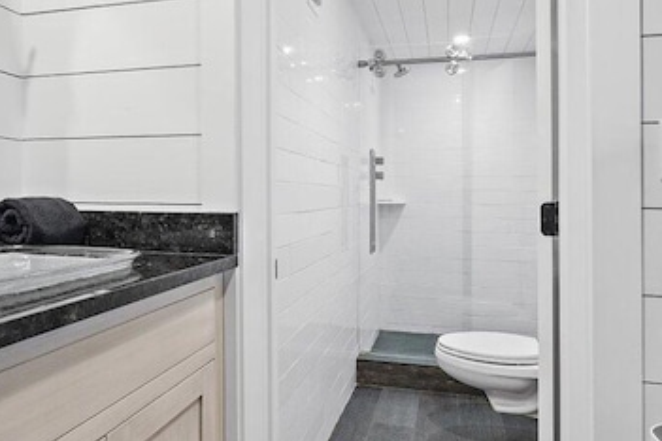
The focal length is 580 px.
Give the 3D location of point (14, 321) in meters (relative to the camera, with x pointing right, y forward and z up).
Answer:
(-0.38, 0.67, -0.12)

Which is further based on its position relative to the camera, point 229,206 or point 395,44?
point 395,44

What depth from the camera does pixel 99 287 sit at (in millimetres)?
932

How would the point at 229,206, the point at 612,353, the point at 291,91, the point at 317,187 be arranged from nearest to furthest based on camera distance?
the point at 612,353 < the point at 229,206 < the point at 291,91 < the point at 317,187

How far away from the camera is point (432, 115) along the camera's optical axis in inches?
161

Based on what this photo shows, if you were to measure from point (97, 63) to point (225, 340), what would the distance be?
2.65 ft

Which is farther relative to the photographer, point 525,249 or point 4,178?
point 525,249

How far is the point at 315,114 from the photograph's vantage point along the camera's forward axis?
2392 mm

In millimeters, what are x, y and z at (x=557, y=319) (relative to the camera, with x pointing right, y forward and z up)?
(598, 1528, -264)

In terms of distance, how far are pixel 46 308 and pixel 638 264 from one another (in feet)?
3.48

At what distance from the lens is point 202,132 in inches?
56.6

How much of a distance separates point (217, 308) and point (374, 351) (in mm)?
2386

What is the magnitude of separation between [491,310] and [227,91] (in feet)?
9.92

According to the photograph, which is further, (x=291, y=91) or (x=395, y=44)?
(x=395, y=44)

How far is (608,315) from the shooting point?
1.16 meters

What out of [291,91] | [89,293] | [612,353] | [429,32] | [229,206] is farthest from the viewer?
[429,32]

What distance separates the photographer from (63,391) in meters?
0.81

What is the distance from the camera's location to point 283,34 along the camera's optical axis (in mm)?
1903

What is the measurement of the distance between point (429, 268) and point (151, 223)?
2.86 m

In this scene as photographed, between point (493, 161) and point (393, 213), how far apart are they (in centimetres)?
77

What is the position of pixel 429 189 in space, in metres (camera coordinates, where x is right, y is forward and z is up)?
(0.68, 4.08, 0.21)

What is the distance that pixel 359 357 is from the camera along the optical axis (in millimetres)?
3411

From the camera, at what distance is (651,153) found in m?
1.15
